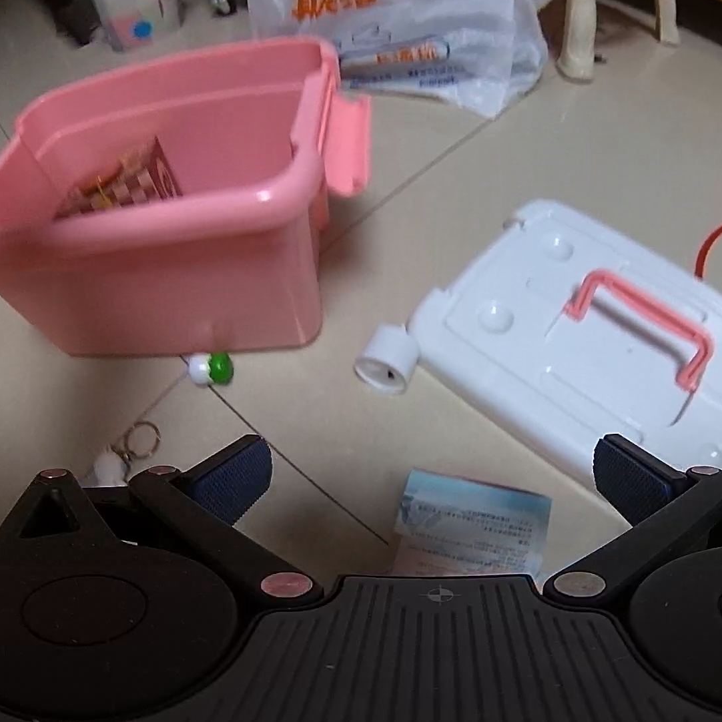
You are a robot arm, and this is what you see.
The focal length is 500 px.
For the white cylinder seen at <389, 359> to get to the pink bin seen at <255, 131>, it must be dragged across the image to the left.
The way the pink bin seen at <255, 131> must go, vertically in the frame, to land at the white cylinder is down.
